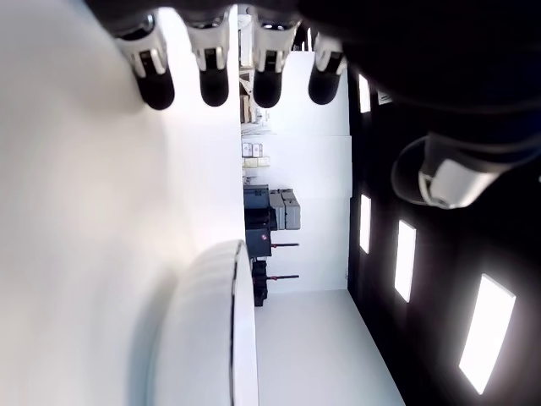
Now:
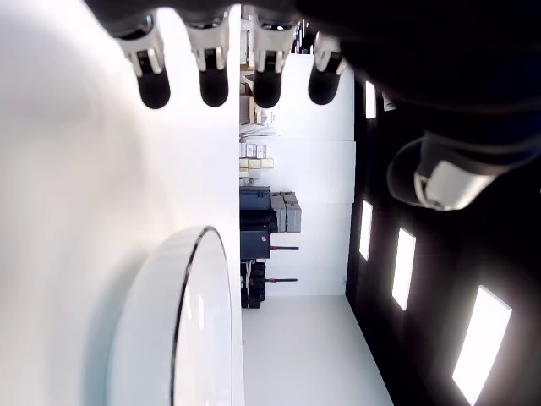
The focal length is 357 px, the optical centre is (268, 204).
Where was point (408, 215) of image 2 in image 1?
[408, 208]
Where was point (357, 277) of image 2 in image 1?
[358, 271]
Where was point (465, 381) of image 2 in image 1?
[472, 370]
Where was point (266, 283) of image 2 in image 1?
[268, 281]
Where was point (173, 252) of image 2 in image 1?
[215, 274]
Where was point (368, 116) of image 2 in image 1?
[362, 110]
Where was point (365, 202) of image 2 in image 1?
[364, 196]
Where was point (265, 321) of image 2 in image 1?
[270, 319]
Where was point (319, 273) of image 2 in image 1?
[321, 269]
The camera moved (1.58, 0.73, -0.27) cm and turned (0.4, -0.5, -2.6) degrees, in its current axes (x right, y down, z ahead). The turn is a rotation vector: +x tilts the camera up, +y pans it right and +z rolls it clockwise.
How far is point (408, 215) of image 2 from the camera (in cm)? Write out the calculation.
In image 1: (408, 208)
Lens distortion: too large to triangulate
Estimated depth ≈ 311.7 cm
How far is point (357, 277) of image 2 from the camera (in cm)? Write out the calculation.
In image 1: (358, 271)
Lens distortion: small
Without the rotation = (358, 271) rotated by (-0.4, 0.5, 2.6) degrees = (358, 278)
Disparity in x = 358 - 357 = 1 px, too small to triangulate
Estimated depth ≈ 406.4 cm
